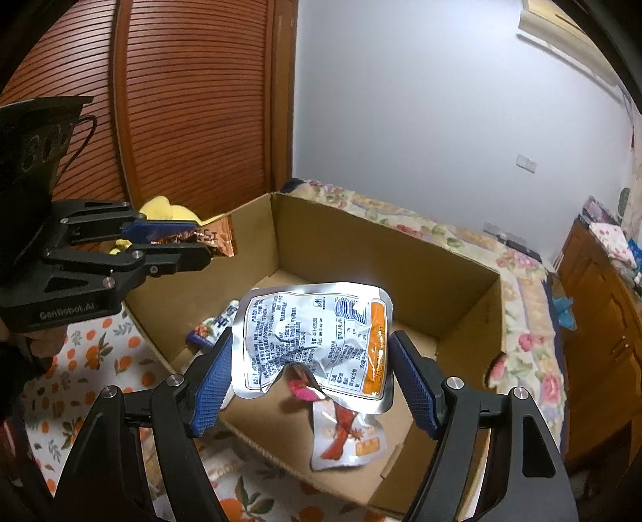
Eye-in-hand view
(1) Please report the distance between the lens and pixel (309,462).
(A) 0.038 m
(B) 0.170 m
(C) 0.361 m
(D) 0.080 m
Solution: (B) 0.170 m
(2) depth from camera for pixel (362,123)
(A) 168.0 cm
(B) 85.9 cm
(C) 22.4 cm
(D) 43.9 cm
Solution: (A) 168.0 cm
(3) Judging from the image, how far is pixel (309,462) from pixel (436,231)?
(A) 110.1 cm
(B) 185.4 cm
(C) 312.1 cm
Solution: (A) 110.1 cm
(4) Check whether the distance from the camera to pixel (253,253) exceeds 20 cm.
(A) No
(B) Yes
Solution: (B) Yes
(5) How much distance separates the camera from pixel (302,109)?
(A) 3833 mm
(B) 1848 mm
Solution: (B) 1848 mm
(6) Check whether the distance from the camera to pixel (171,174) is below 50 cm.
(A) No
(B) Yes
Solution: (A) No
